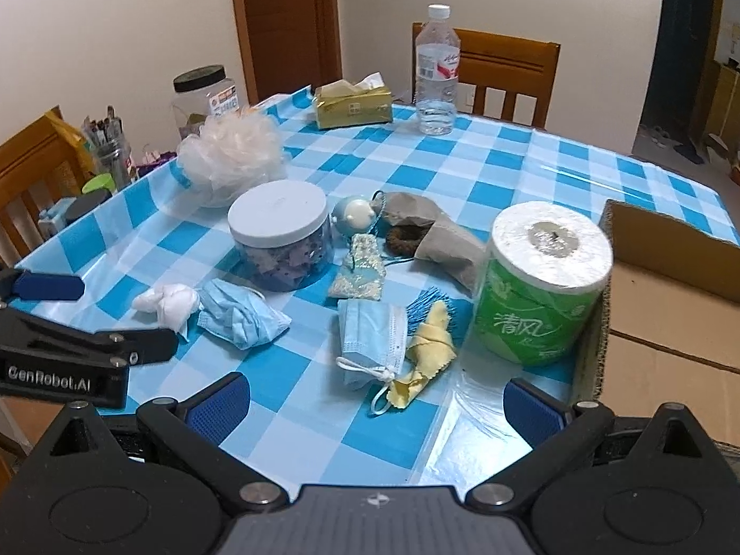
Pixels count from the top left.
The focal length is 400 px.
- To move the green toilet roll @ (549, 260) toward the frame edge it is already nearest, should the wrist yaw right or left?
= left
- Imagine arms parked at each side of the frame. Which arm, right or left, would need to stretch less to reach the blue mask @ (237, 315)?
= left
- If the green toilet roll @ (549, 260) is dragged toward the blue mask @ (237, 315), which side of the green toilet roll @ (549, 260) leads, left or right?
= left
